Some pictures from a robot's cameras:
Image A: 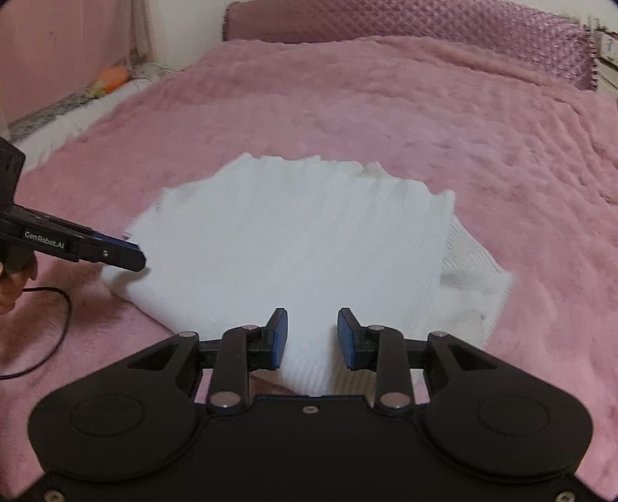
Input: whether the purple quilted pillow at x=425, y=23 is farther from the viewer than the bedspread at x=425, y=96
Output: Yes.
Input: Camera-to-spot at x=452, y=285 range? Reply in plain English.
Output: The spot at x=452, y=285 sits 22 cm from the camera.
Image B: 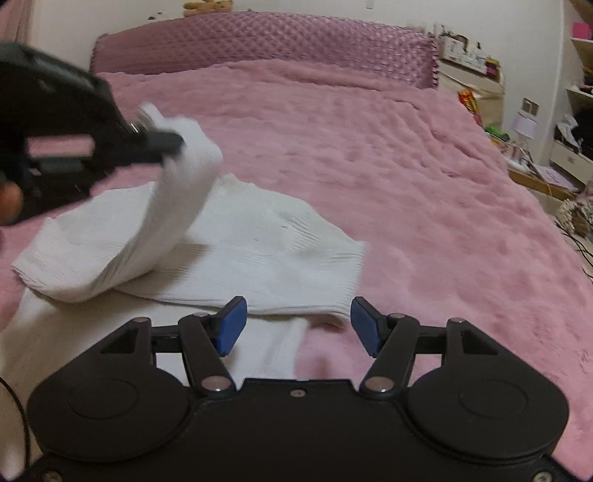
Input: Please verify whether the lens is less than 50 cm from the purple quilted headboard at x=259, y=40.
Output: No.
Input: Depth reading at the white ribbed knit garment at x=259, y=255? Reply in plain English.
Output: The white ribbed knit garment at x=259, y=255 appears at a camera distance of 28 cm.
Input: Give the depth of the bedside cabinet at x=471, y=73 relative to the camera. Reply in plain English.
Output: The range from the camera to the bedside cabinet at x=471, y=73 is 108 cm.
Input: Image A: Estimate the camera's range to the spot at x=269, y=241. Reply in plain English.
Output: Seen from the camera, the spot at x=269, y=241 lies at a depth of 25 cm.
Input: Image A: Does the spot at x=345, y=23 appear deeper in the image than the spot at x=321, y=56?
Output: Yes.
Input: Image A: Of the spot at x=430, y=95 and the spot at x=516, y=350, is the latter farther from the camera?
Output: No.
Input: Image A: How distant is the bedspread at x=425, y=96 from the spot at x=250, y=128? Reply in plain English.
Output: As the crow flies, the spot at x=250, y=128 to the bedspread at x=425, y=96 is 51 cm.
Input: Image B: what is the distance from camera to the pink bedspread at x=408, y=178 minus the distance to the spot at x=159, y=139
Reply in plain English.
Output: Behind the spot at x=159, y=139, at a greater camera distance, sits the pink bedspread at x=408, y=178, by 38 cm.
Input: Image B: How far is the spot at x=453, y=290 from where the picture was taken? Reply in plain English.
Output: The estimated depth of the spot at x=453, y=290 from the camera is 26 cm.
